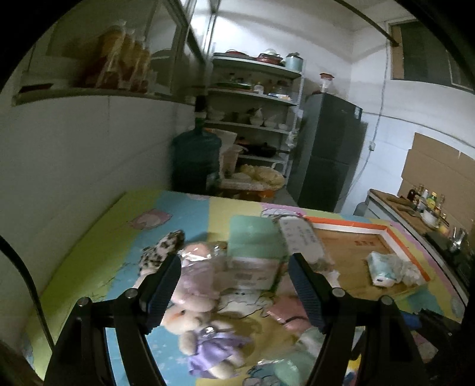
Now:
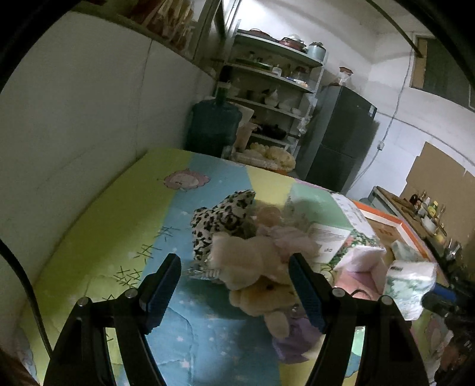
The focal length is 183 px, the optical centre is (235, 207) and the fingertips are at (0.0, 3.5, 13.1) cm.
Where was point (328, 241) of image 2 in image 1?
[259, 270]
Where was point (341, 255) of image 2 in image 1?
[278, 282]
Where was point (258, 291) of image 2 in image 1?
[174, 315]
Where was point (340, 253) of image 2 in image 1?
[277, 280]
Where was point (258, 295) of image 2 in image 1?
[173, 318]
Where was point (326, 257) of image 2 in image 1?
[263, 285]
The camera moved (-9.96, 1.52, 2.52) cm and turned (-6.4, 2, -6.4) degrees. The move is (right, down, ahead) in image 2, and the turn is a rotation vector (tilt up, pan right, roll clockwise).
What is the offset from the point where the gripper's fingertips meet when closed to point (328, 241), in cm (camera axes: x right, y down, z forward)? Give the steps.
In image 1: (259, 270)
Lens distortion: too large to triangulate
Depth by eye ≈ 19.6 cm
Right of the camera ≈ 11.1 cm
Down from the camera ≈ 4.0 cm
Offset = (right, down, depth) - fingertips = (11.1, 4.0, 19.6) - (0.0, 3.5, 13.1) = (11.1, 0.5, 6.5) cm
Between the fingers? no
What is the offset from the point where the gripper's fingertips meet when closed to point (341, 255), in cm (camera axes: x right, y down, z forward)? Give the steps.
In image 1: (278, 282)
Lens distortion: too large to triangulate
Depth by eye ≈ 20.0 cm
Right of the camera ≈ 13.6 cm
Down from the camera ≈ 6.1 cm
Offset = (right, down, depth) - fingertips = (13.6, 6.1, 20.0) - (0.0, 3.5, 13.1) = (13.6, 2.6, 6.9) cm
Between the fingers? no
